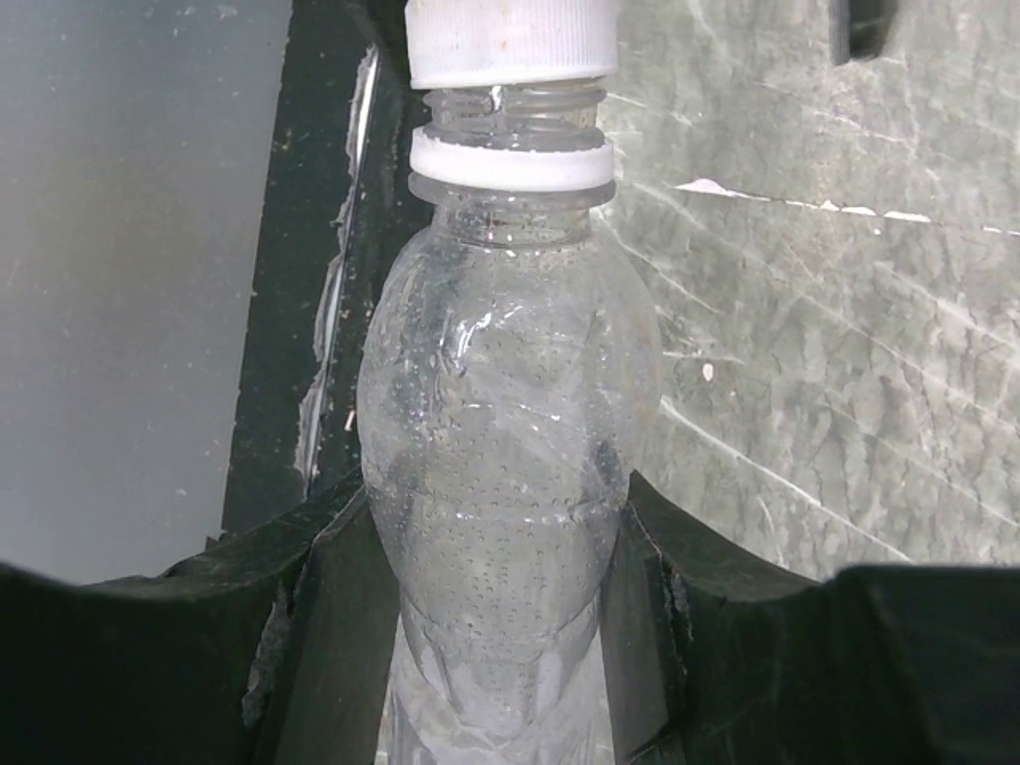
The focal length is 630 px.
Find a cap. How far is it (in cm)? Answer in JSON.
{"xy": [466, 43], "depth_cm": 8.1}
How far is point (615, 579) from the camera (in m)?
0.102
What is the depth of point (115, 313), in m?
0.378
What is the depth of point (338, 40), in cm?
33.3
